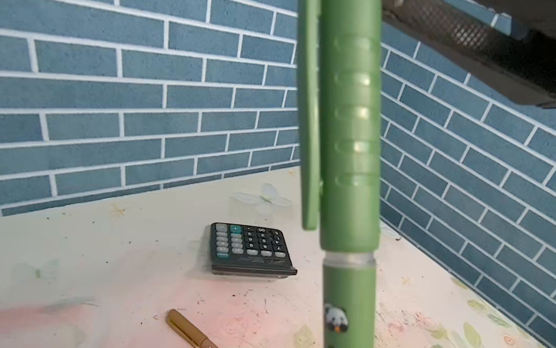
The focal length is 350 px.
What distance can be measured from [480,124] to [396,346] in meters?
0.435

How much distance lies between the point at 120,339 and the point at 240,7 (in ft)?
1.583

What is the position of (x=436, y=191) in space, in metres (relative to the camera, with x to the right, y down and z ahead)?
(0.349, 0.036, 0.727)

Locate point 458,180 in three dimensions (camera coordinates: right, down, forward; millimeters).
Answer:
(379, 12, 689)

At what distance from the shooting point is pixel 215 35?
0.621 meters

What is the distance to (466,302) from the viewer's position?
57.9 centimetres

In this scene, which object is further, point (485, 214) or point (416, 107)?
point (416, 107)

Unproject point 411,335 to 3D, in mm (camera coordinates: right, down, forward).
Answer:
(206, 234, 485)

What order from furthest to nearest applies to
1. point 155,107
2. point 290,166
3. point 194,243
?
point 290,166, point 155,107, point 194,243

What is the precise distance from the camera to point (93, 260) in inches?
19.80

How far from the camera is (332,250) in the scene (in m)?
0.060

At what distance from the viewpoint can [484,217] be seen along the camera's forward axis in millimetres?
653

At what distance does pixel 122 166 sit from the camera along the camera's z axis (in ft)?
2.033

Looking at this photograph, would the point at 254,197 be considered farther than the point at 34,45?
Yes

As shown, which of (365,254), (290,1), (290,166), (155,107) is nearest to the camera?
(365,254)

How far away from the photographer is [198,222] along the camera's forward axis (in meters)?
0.613

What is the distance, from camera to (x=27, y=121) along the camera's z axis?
520 mm

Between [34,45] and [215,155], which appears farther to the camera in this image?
[215,155]

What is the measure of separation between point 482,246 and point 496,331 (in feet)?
0.593

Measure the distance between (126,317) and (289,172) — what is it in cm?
48.0

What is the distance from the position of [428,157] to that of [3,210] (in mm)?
716

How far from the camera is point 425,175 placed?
2.443 ft

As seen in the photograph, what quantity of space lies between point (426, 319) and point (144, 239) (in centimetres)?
46.0
